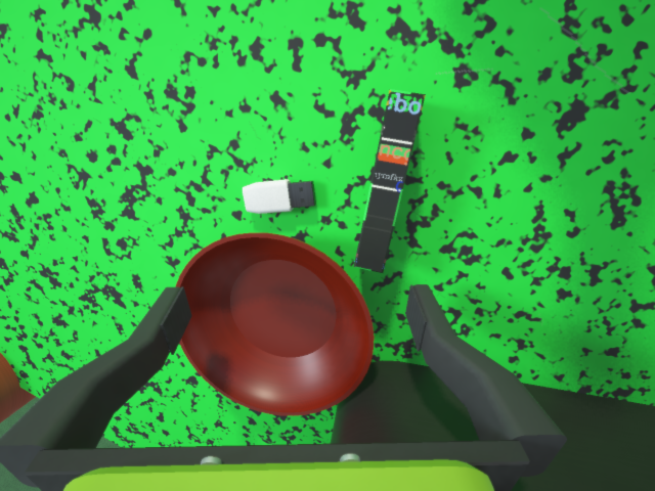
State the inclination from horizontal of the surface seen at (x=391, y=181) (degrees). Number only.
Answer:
0
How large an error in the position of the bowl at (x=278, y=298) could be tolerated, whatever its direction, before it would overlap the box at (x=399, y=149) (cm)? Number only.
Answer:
0.4
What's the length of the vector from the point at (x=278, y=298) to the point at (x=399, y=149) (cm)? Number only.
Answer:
10.2
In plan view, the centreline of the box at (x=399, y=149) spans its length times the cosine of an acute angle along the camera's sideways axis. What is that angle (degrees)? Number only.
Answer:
81
